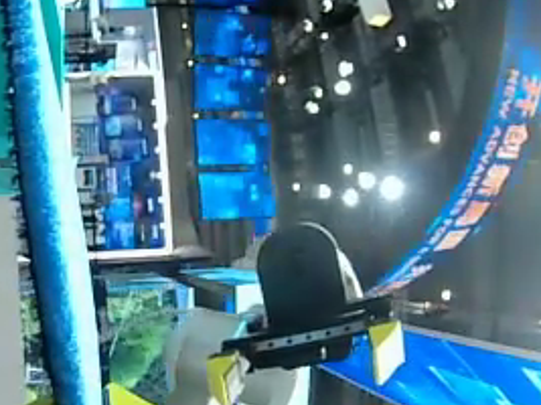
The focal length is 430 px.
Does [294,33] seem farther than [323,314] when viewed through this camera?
Yes

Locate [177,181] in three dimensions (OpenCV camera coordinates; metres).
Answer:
(-1.464, -0.338, 6.657)

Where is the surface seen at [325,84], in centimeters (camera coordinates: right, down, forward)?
(95.0, -182.9, 662.2)

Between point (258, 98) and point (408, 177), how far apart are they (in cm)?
305.7

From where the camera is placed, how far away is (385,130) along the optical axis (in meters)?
5.62

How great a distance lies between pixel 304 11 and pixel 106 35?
3.29 m

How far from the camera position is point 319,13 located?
6.36m

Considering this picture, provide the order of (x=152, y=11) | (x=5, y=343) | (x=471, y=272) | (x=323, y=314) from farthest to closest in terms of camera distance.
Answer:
(x=152, y=11)
(x=471, y=272)
(x=5, y=343)
(x=323, y=314)

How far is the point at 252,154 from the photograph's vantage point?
23.352 ft

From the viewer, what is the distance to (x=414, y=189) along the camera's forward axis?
5220 millimetres

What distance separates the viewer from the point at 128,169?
6.39 meters

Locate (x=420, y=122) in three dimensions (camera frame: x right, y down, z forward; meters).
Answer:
(1.942, -0.977, 5.113)

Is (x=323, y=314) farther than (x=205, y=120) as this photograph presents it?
No

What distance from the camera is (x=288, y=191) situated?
7.08m

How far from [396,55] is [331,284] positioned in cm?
564.5

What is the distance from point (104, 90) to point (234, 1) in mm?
2830

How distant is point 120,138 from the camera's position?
6.37 m

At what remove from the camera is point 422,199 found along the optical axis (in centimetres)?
512.3

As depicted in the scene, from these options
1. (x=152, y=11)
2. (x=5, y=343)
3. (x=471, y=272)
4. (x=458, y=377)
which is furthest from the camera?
(x=152, y=11)

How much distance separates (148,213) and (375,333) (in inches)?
256.38

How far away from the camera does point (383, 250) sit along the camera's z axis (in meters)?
5.64

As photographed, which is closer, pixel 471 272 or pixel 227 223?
pixel 471 272

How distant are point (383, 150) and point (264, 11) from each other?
11.370 feet
